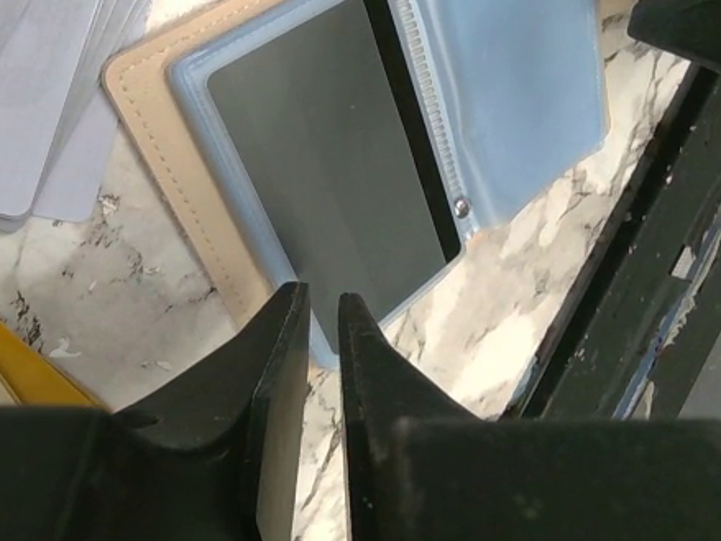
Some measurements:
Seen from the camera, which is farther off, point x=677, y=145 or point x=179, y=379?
point x=677, y=145
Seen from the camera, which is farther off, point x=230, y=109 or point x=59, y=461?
point x=230, y=109
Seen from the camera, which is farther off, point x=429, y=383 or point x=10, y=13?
point x=10, y=13
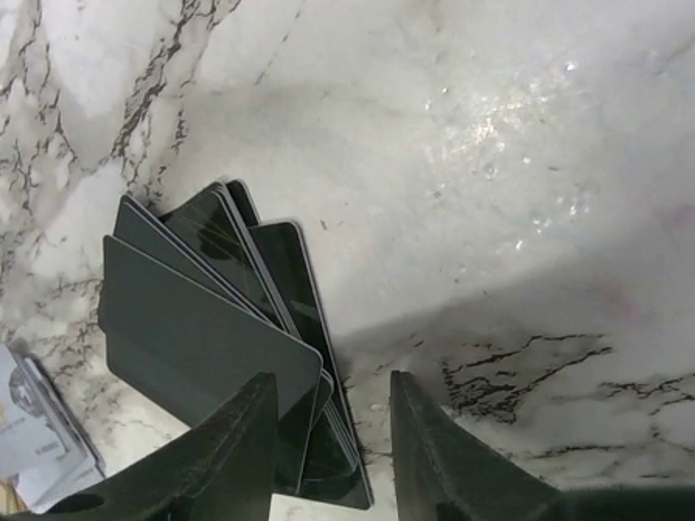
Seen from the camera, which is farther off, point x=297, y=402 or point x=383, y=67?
point x=297, y=402
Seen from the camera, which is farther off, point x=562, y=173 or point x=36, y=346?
point x=36, y=346
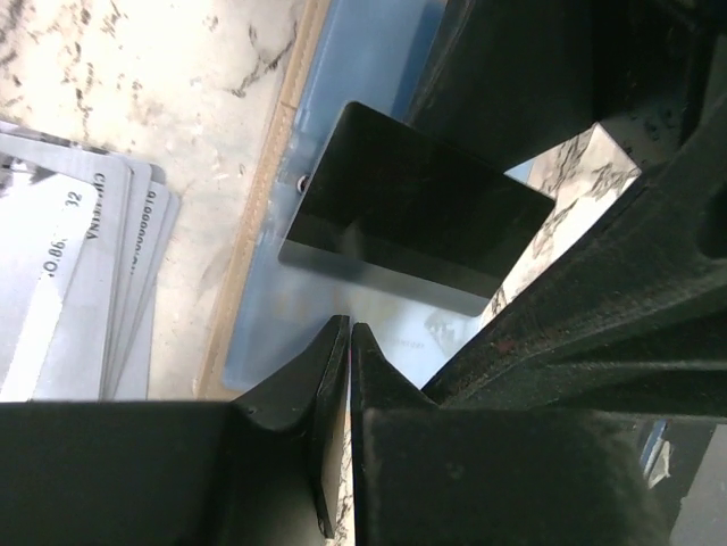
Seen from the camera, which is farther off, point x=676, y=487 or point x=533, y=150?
point x=676, y=487
